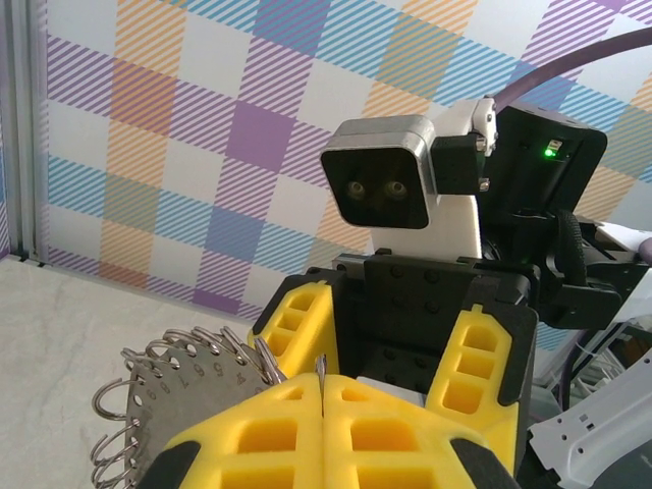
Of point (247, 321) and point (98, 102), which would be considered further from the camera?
point (247, 321)

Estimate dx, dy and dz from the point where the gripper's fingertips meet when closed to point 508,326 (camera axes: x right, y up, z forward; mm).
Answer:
(64, 8, 44)

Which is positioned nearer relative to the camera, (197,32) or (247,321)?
(197,32)

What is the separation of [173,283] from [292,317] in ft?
2.05

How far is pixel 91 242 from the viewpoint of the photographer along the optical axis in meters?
0.70

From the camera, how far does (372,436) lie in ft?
0.24

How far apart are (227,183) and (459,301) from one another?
1.734 ft

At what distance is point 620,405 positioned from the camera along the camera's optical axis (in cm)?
39.9

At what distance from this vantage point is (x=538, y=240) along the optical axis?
0.24 metres

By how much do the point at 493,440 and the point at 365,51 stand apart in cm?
53.2

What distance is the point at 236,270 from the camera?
719mm

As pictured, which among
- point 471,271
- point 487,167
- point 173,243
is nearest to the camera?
point 471,271

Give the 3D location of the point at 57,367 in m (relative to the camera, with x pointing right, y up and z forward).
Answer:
(-0.337, -0.156, 0.508)

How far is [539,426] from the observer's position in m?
0.45

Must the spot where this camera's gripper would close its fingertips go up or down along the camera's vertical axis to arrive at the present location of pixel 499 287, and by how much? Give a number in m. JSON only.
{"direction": "up", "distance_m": 0.019}

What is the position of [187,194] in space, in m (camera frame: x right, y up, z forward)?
(-0.215, 0.084, 0.650)

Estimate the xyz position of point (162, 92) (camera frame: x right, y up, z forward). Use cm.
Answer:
(-22.7, 22.1, 57.2)

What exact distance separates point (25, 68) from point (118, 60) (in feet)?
0.40

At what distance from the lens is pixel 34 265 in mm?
660

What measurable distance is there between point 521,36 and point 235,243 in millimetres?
522

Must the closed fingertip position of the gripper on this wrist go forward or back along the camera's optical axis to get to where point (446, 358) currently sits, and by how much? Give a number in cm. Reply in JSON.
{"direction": "forward", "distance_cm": 4.0}

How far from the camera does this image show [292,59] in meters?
0.55

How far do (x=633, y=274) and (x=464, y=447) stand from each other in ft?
0.84

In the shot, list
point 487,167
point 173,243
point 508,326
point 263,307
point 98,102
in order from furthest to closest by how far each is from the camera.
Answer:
point 263,307 → point 173,243 → point 98,102 → point 487,167 → point 508,326

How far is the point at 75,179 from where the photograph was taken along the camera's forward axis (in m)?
0.64

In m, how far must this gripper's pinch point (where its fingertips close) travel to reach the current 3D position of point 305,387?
0.01
